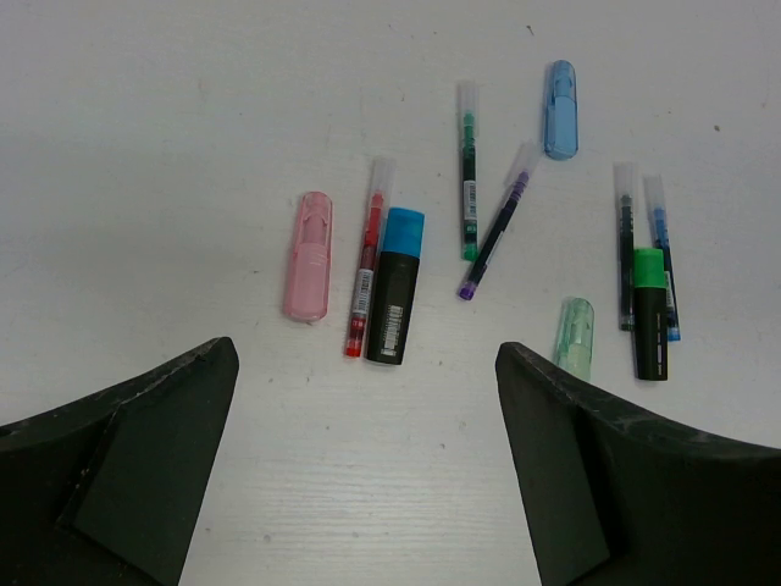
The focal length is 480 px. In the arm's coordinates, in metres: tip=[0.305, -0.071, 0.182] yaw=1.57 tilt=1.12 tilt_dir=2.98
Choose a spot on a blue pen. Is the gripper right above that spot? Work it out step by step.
Blue pen: at (654, 192)
Spot straight below the gripper: (294, 376)
Gap right in the image ≈ 0.299 m
Gap up in the image ≈ 0.161 m
Image right, in the arm's axes = (cos(yaw), sin(yaw)) = (cos(1.57), sin(1.57)) = (0.001, 1.000)
Image up, in the arm's axes = (-sin(yaw), cos(yaw)) = (-1.000, 0.001)
Move = gap right × image right + gap up × image up = 0.299 × (0.001, 1.000) + 0.161 × (-1.000, 0.001) = (-0.161, 0.299) m
Target = tip + move = (0.305, -0.071) + (-0.161, 0.299) = (0.144, 0.228) m
Distance to move = √((-0.161)² + 0.299²) = 0.340 m
Lined up (within 0.02 m)? 0.340 ≥ 0.02, so no
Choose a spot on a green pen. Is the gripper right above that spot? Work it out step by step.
Green pen: at (467, 88)
Spot straight below the gripper: (294, 376)
Gap right in the image ≈ 0.123 m
Gap up in the image ≈ 0.223 m
Image right, in the arm's axes = (cos(yaw), sin(yaw)) = (cos(1.57), sin(1.57)) = (0.001, 1.000)
Image up, in the arm's axes = (-sin(yaw), cos(yaw)) = (-1.000, 0.001)
Move = gap right × image right + gap up × image up = 0.123 × (0.001, 1.000) + 0.223 × (-1.000, 0.001) = (-0.223, 0.123) m
Target = tip + move = (0.305, -0.071) + (-0.223, 0.123) = (0.082, 0.052) m
Distance to move = √((-0.223)² + 0.123²) = 0.255 m
Lined up (within 0.02 m)? 0.255 ≥ 0.02, so no
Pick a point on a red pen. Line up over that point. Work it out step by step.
Red pen: at (383, 171)
Spot straight below the gripper: (294, 376)
Gap right in the image ≈ 0.056 m
Gap up in the image ≈ 0.145 m
Image right, in the arm's axes = (cos(yaw), sin(yaw)) = (cos(1.57), sin(1.57)) = (0.001, 1.000)
Image up, in the arm's axes = (-sin(yaw), cos(yaw)) = (-1.000, 0.001)
Move = gap right × image right + gap up × image up = 0.056 × (0.001, 1.000) + 0.145 × (-1.000, 0.001) = (-0.145, 0.056) m
Target = tip + move = (0.305, -0.071) + (-0.145, 0.056) = (0.160, -0.015) m
Distance to move = √((-0.145)² + 0.056²) = 0.155 m
Already lined up (within 0.02 m)? 0.155 ≥ 0.02, so no
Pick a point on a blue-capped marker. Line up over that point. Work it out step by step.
Blue-capped marker: at (563, 92)
Spot straight below the gripper: (294, 376)
Gap right in the image ≈ 0.202 m
Gap up in the image ≈ 0.229 m
Image right, in the arm's axes = (cos(yaw), sin(yaw)) = (cos(1.57), sin(1.57)) = (0.001, 1.000)
Image up, in the arm's axes = (-sin(yaw), cos(yaw)) = (-1.000, 0.001)
Move = gap right × image right + gap up × image up = 0.202 × (0.001, 1.000) + 0.229 × (-1.000, 0.001) = (-0.229, 0.202) m
Target = tip + move = (0.305, -0.071) + (-0.229, 0.202) = (0.076, 0.131) m
Distance to move = √((-0.229)² + 0.202²) = 0.305 m
Already lined up (within 0.02 m)? 0.305 ≥ 0.02, so no
